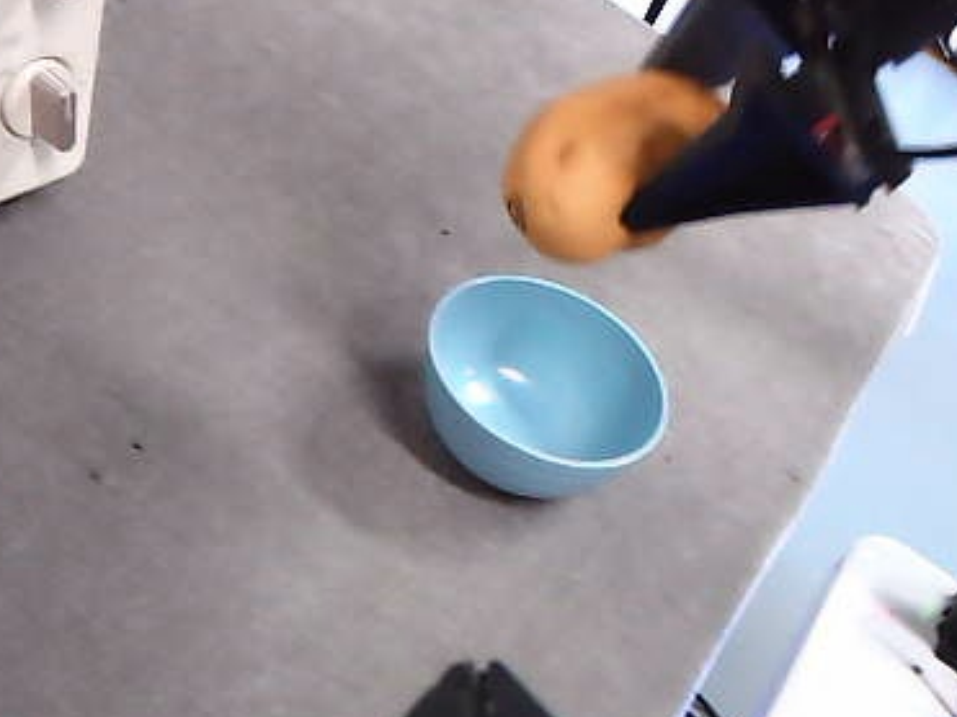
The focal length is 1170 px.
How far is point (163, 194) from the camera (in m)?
0.617
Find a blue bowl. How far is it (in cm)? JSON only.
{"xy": [545, 388], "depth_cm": 60.0}
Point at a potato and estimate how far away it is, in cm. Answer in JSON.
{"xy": [607, 135], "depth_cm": 39.0}
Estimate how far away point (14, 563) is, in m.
0.452
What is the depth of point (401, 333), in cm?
61.3
